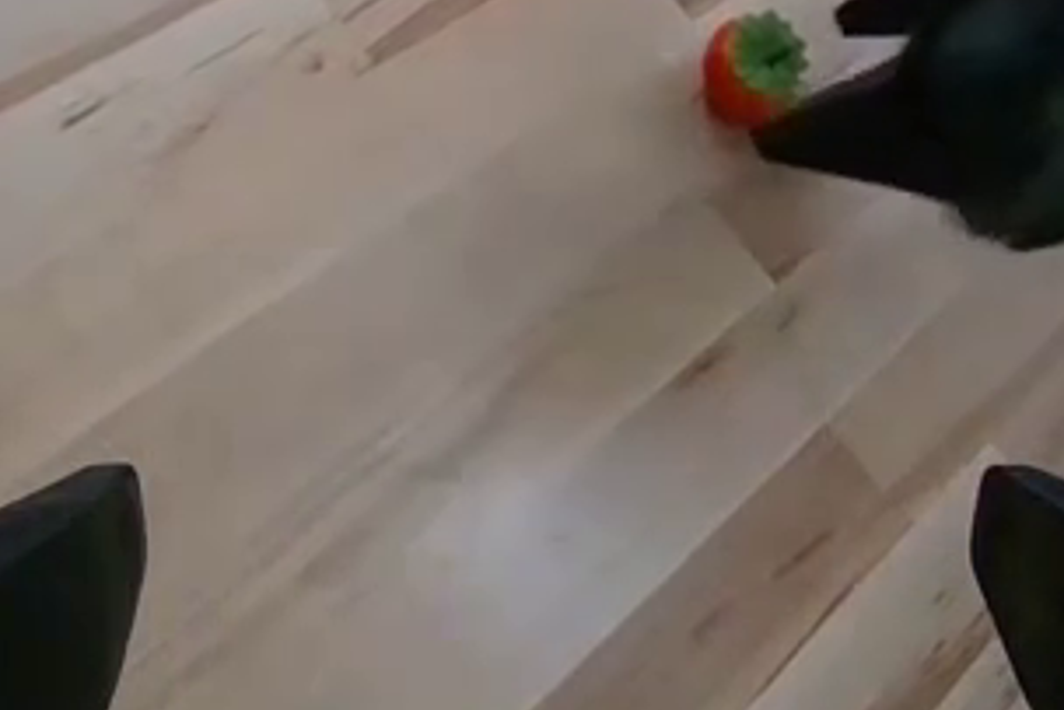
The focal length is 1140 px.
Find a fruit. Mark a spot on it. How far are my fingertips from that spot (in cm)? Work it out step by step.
Where the fingertips would meet: at (574, 526), depth ≈ 11.0 cm
Fruit: at (754, 57), depth ≈ 37.3 cm
Forward = object depth − fingertip depth = 37.3 − 11.0 = 26.3 cm
Right of the fingertips ≈ 8.4 cm
Down from the fingertips ≈ -10.8 cm
Total distance = √(forward² + right² + down²) = √(26.3² + 8.4² + (-10.8)²) = 29.6 cm
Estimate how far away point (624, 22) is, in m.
0.40
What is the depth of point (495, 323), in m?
0.35
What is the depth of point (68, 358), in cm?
30.4
